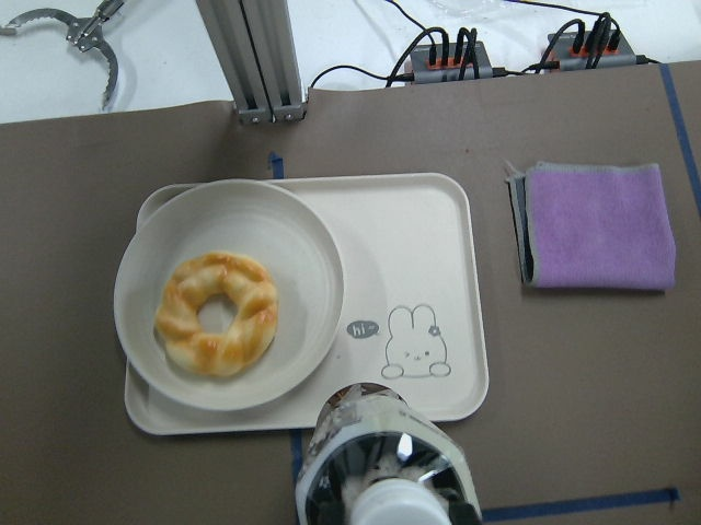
[INFO] pixel column 37, row 15 depth value: 658 mm.
[INFO] distance camera to pixel column 496, row 416: 431 mm.
[INFO] camera depth of pixel column 4, row 400: 439 mm.
[INFO] pixel column 504, row 267 depth estimate: 465 mm.
[INFO] 3D distance between pixel column 144, row 35 and pixel column 496, row 416: 625 mm.
